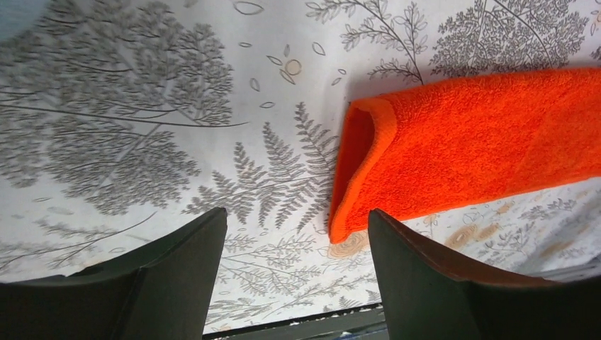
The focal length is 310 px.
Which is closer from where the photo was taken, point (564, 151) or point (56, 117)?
point (56, 117)

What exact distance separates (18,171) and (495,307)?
173 millimetres

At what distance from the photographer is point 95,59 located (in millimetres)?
112

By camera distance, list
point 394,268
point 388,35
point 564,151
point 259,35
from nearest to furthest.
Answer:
point 394,268
point 259,35
point 388,35
point 564,151

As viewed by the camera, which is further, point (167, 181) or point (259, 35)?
point (167, 181)

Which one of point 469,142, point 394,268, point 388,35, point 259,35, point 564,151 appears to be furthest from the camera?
point 564,151

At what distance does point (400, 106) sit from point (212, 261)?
116mm

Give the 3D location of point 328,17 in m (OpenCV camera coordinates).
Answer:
(0.012, -0.068, 0.132)

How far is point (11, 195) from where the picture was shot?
133 mm

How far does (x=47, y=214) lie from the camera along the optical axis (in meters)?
0.145

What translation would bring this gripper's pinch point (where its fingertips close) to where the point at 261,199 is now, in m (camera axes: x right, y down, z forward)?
(-0.022, -0.003, 0.037)

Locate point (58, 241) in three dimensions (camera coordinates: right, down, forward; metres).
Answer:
(-0.126, 0.036, 0.156)

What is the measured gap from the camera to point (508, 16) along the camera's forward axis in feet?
0.539

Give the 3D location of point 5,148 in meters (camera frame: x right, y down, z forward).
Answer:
(-0.118, -0.010, 0.121)

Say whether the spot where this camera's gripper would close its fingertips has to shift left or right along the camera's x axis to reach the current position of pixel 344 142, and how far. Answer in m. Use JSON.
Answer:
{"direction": "right", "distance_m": 0.027}

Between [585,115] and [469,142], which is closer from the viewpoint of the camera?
[469,142]

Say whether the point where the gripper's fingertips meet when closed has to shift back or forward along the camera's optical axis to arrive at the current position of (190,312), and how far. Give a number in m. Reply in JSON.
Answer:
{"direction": "back", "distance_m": 0.049}

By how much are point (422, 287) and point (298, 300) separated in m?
0.226

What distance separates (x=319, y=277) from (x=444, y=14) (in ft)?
0.715

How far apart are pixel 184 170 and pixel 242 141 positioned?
33 millimetres

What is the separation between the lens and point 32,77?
10.9 cm

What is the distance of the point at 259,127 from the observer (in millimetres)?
155

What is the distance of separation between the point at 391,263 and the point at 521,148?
18.8 centimetres

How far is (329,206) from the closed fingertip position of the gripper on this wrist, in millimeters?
69

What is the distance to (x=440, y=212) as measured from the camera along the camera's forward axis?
10.73 inches

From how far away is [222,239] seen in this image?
0.457 feet

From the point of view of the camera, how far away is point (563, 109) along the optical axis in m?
0.213
